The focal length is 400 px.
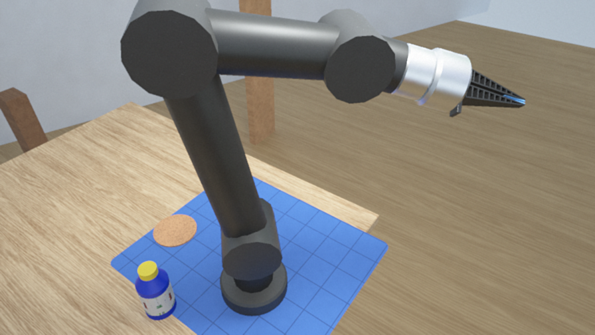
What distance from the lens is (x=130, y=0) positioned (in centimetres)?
256.2

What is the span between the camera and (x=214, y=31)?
16.67 inches

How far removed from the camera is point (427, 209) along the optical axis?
2.17m

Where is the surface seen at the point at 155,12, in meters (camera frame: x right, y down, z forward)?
(-0.133, -0.144, 0.370)

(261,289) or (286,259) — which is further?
(286,259)

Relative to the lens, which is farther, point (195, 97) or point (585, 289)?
point (585, 289)

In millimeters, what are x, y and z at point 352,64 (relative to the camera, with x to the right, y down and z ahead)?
(70, -130, 500)

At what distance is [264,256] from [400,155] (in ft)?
6.76

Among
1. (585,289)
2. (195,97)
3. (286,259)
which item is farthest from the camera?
(585,289)

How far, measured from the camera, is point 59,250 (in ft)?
2.67

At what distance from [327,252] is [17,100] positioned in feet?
6.09

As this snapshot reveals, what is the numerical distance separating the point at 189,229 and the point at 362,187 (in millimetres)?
1574

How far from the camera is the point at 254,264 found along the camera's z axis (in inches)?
24.70

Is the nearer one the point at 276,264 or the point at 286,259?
the point at 276,264

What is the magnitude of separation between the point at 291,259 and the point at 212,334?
0.677 ft

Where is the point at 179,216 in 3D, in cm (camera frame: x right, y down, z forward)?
(-26.3, 10.9, 88.5)

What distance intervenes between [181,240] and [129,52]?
522 mm

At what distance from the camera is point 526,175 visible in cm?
240.6

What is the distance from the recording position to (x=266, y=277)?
2.265 ft

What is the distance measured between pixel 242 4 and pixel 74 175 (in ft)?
4.58

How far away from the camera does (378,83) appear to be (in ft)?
1.72

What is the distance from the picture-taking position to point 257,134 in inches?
101.69

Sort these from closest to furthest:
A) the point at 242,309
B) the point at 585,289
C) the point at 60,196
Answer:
the point at 242,309, the point at 60,196, the point at 585,289
